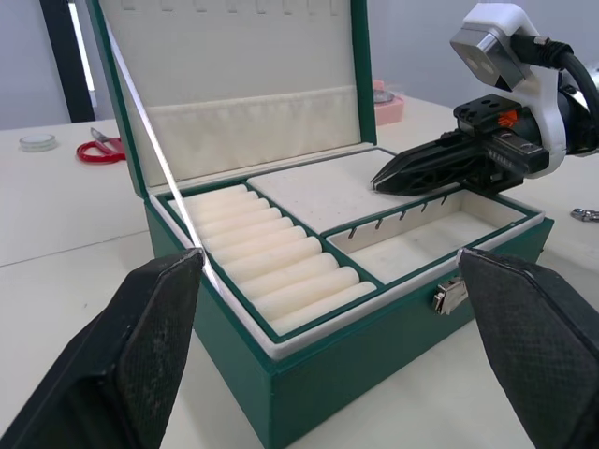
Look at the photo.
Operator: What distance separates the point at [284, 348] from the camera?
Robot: 0.141 metres or so.
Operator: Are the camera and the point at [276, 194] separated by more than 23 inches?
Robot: no
